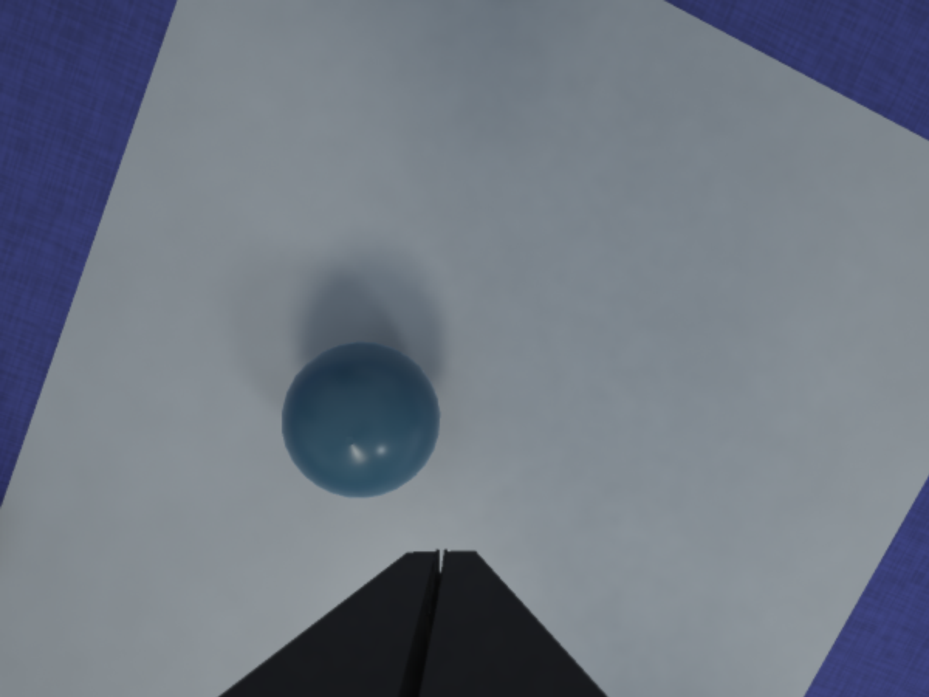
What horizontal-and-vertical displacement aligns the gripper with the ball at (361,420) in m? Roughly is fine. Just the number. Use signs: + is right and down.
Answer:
[-0.04, -0.01]
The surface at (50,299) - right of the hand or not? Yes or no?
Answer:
no
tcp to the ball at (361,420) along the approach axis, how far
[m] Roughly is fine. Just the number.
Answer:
0.10
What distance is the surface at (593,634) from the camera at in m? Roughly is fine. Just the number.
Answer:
0.33
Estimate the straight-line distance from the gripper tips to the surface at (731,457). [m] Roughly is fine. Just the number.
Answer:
0.22
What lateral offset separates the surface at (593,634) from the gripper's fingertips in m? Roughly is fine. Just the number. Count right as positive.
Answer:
0.07
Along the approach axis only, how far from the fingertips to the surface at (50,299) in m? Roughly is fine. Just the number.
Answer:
0.16
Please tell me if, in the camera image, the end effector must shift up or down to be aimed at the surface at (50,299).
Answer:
up
